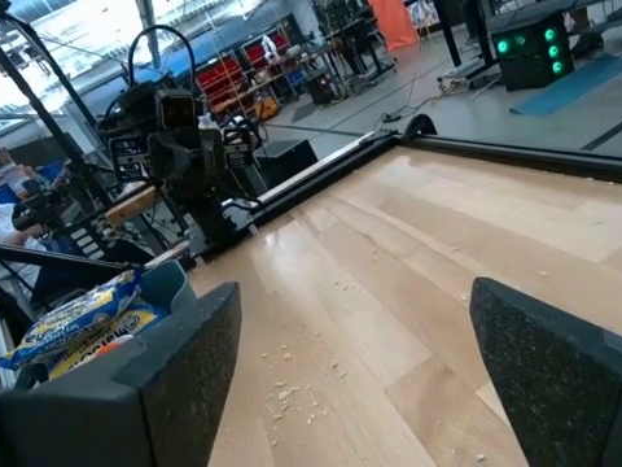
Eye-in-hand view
Depth of the point at column 20, row 334 minus depth of the point at column 115, row 138 (metres)? The point at column 20, row 334 is farther by 0.187 meters.
Depth of the point at column 408, row 225 minus depth of the point at column 552, row 406 (metres)? The point at column 408, row 225 is farther by 0.437 meters.
Depth of the point at column 121, row 231 minus depth of the point at column 570, row 192 (metres)? The point at column 121, row 231 is farther by 1.839 meters.
Please verify whether the lens is less than 3 meters from the point at column 598, row 142. Return a boolean. true
What's the 3D distance the point at column 20, row 334 to the point at column 408, row 225 (metres)? ~0.670 meters
Please estimate how far the point at column 121, row 231 lies from the point at column 598, row 142. (in metres) Roughly 2.520 meters.
